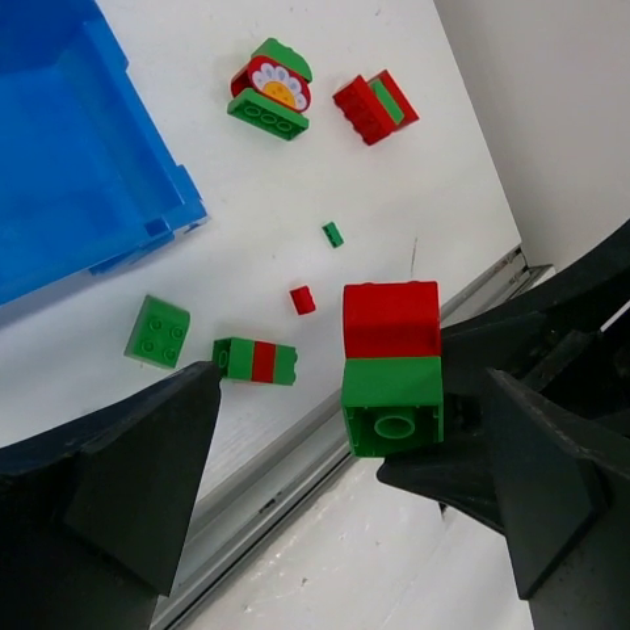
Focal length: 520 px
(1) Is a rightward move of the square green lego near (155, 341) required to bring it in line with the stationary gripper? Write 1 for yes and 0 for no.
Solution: 1
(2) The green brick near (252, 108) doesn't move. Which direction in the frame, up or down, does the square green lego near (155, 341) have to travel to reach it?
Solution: Up
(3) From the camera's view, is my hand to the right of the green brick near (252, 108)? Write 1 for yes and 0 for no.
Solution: 1
